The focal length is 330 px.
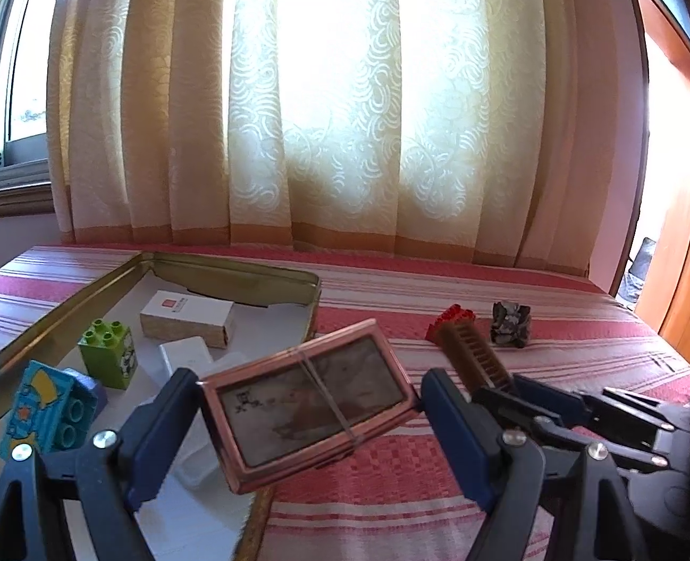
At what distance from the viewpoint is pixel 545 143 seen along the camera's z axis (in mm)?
460

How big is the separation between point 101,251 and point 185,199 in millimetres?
164

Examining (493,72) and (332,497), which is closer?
(332,497)

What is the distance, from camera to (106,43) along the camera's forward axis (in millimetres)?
268

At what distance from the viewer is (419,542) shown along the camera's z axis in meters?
0.131

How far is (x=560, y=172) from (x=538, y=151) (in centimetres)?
6.6

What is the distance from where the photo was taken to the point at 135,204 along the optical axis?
404 millimetres

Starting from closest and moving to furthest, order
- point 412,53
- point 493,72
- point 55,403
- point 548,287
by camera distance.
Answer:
point 55,403
point 412,53
point 493,72
point 548,287

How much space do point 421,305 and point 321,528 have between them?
294 millimetres

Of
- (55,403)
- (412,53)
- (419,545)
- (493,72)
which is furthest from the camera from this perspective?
(493,72)

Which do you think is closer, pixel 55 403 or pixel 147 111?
pixel 55 403

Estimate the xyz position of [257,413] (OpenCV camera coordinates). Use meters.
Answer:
(-0.027, 0.043, 0.096)

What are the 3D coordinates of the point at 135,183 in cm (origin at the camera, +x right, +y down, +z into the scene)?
(-30.2, -14.5, 38.8)

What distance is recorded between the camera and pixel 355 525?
0.456 feet

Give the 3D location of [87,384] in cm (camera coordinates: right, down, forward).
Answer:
(-16.6, 6.8, 15.4)

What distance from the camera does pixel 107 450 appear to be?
5.6 cm

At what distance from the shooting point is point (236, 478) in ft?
0.268

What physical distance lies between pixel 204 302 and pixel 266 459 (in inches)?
8.03

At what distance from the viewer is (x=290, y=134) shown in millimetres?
450

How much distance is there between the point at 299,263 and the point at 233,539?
37.4 cm

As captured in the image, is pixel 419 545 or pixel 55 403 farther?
pixel 419 545

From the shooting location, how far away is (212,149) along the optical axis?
1.290 feet

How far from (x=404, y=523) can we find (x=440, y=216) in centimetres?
44.9
